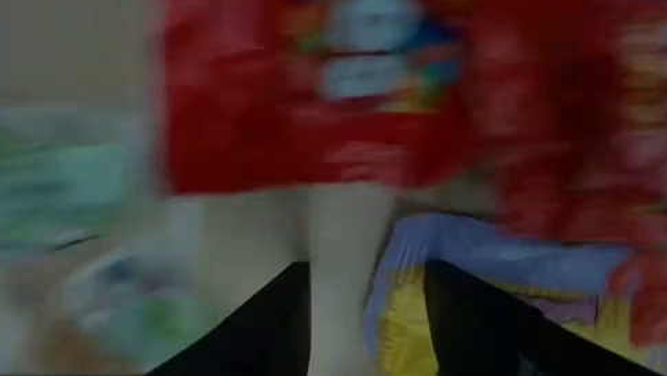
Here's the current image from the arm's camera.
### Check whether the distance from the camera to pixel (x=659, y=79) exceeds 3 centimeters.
yep

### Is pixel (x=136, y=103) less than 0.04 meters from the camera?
nope

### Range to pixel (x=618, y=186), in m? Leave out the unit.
0.080

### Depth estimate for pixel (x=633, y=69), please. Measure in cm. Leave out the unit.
7.2

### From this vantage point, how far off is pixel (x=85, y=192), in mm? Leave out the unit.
92

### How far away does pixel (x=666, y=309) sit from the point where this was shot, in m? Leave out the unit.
0.100

